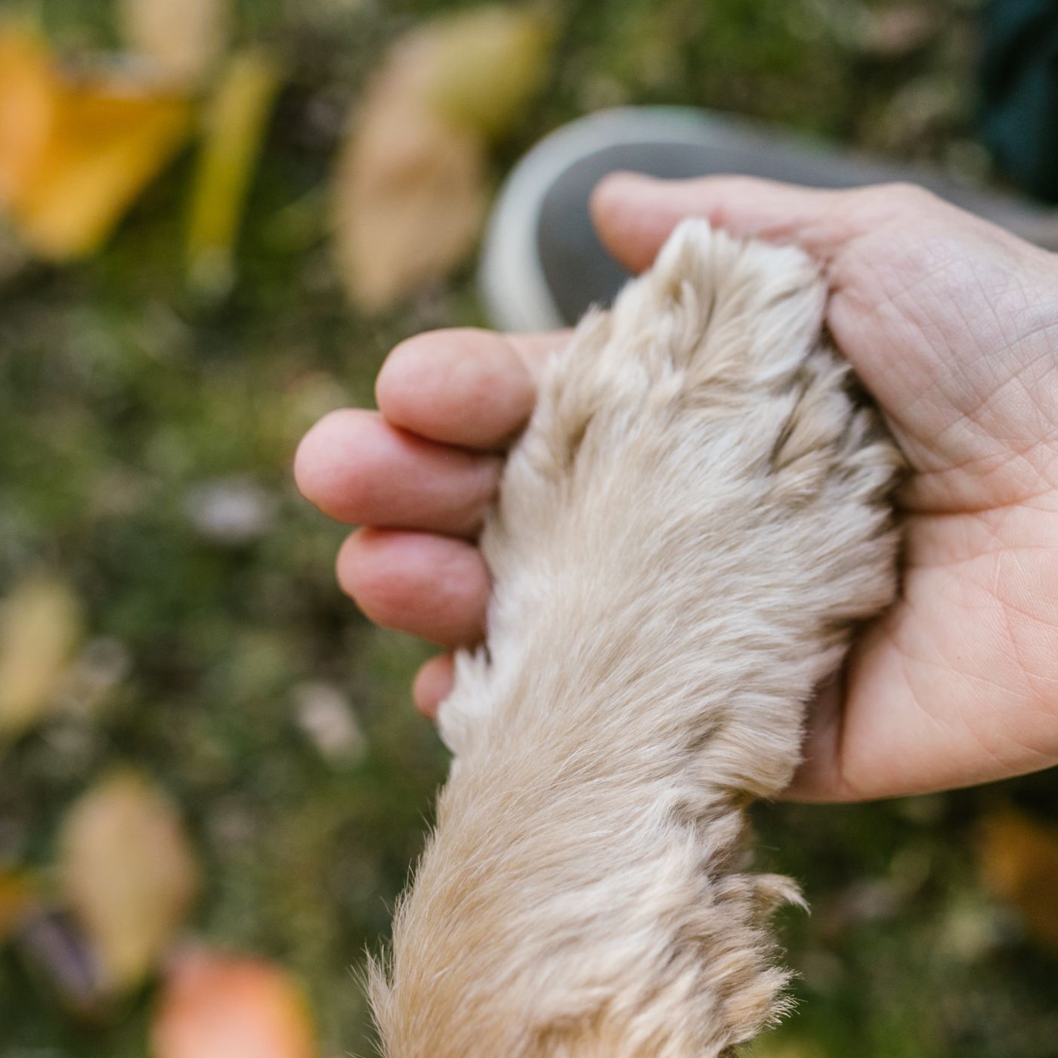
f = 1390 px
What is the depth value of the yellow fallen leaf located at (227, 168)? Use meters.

approx. 0.363 meters

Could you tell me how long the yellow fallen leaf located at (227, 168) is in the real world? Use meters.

approx. 0.064 meters

